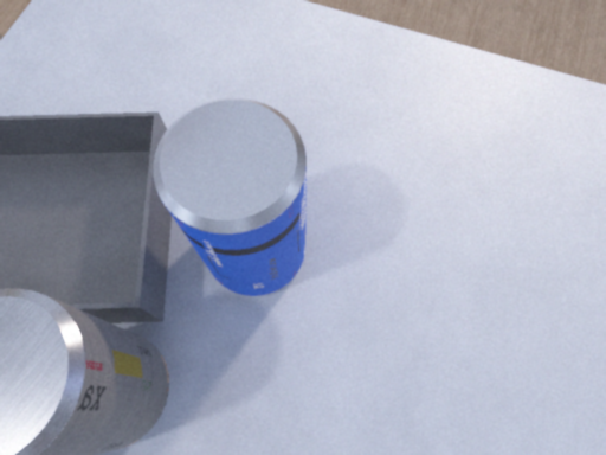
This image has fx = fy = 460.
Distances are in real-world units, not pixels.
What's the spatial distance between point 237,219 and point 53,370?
~3.3 inches

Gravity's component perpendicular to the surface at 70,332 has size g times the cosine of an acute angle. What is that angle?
~45 deg

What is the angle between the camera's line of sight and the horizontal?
~69 deg

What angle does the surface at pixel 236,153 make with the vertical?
~90 deg

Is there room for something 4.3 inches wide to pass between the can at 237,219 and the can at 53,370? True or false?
False

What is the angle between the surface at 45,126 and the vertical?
~0 deg

